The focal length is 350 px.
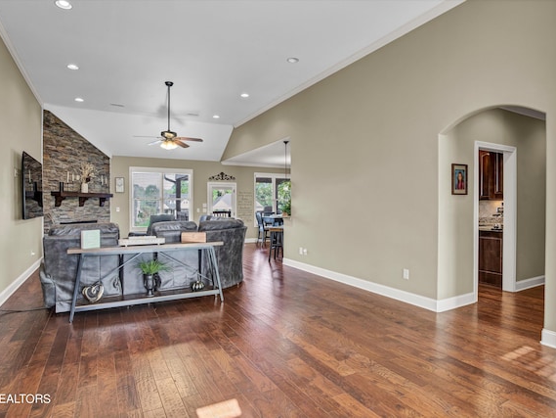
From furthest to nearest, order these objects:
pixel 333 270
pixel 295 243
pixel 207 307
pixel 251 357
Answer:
pixel 295 243 → pixel 333 270 → pixel 207 307 → pixel 251 357

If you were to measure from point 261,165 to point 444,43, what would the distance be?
8096mm

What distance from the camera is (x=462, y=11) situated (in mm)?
3635

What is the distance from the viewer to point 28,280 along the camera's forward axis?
5395mm

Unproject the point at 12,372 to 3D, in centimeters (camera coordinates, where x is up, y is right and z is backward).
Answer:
(-118, -192, -250)

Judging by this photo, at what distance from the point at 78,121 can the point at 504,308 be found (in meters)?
8.66

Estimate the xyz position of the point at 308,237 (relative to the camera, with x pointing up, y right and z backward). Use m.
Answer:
(-0.51, 0.54, -6.21)

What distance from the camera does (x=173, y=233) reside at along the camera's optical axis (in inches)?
176

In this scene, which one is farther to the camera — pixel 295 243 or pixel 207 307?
pixel 295 243

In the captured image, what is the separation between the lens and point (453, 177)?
407 centimetres

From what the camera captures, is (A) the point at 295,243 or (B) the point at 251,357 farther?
(A) the point at 295,243

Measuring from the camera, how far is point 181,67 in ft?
17.3

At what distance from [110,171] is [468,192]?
29.5 ft

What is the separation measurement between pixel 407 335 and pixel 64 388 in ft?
9.21

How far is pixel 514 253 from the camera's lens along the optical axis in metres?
4.81

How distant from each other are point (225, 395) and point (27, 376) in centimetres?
145

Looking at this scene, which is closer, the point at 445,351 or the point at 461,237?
the point at 445,351

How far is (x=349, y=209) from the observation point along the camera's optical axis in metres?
5.23

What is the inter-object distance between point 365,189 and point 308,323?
218 centimetres

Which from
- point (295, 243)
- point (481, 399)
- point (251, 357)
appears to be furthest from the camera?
point (295, 243)

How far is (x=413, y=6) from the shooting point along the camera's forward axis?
3.78 m

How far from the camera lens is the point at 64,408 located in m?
2.07

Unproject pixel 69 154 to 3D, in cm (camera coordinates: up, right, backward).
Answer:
(126, -481, -800)
